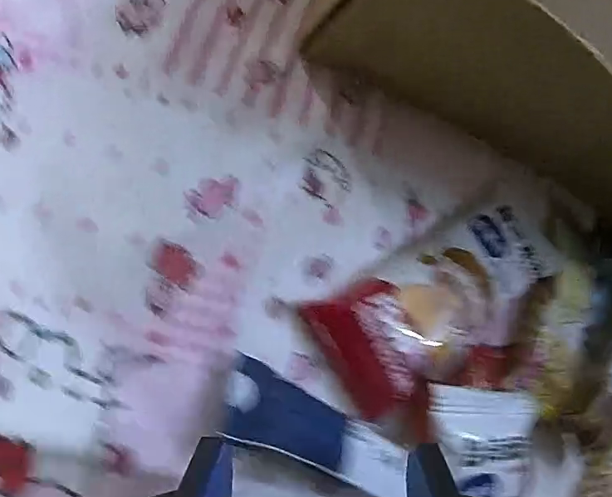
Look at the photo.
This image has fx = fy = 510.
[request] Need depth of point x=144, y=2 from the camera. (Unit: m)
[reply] 0.151
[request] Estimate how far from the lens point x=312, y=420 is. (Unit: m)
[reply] 0.138
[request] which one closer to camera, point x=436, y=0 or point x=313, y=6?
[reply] point x=436, y=0
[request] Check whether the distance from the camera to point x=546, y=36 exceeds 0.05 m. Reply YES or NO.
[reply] YES.
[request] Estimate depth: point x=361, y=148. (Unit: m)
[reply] 0.176
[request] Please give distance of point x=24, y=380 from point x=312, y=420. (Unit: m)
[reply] 0.083
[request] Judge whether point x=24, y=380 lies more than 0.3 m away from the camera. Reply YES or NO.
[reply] NO.
